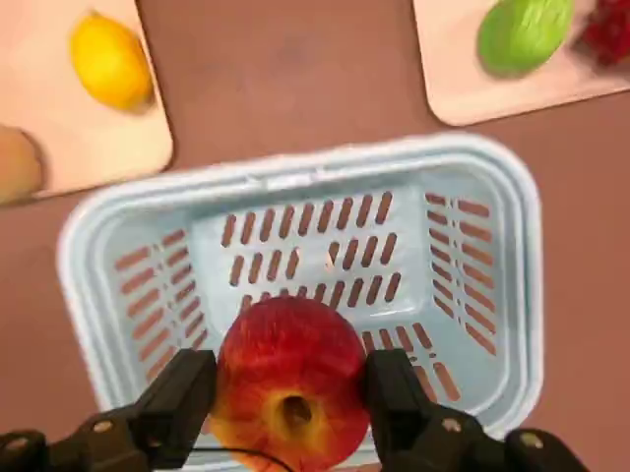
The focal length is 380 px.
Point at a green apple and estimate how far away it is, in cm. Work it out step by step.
Location: (522, 31)
Opposite edges: (478, 37), (564, 37)
Size in pixels = 564 - 478 = 86 px
Real size ≈ 7.4 cm
Distance from the camera = focal length * real size / size in pixels = 380 * 7.4 / 86 = 32.7 cm
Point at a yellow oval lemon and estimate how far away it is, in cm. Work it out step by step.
Location: (108, 56)
Opposite edges: (79, 78), (140, 47)
Size in pixels = sqrt((140 - 79)^2 + (78 - 47)^2) = 68 px
Real size ≈ 6.2 cm
Distance from the camera = focal length * real size / size in pixels = 380 * 6.2 / 68 = 34.6 cm
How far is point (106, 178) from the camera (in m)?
0.411
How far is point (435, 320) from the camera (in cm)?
41.4
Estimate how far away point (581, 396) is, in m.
0.475
